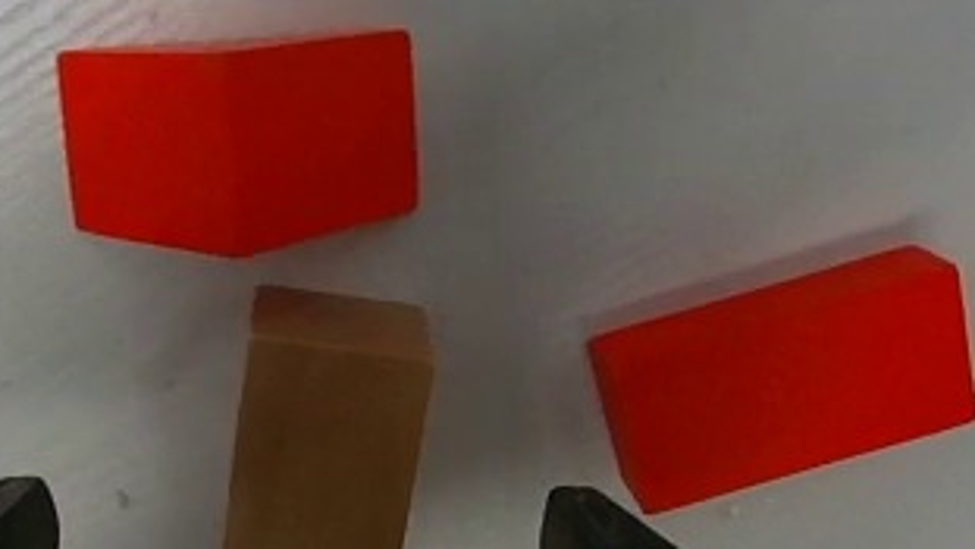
Q: For grasp planning: is the width of the bright red wooden block located at (233, 149) more than 40 mm? (Y/N)
A: N.
Q: In the image, should the plain tan wooden block located at (337, 384) move up or down to reach the bright red wooden block located at (233, 149)?
A: Up.
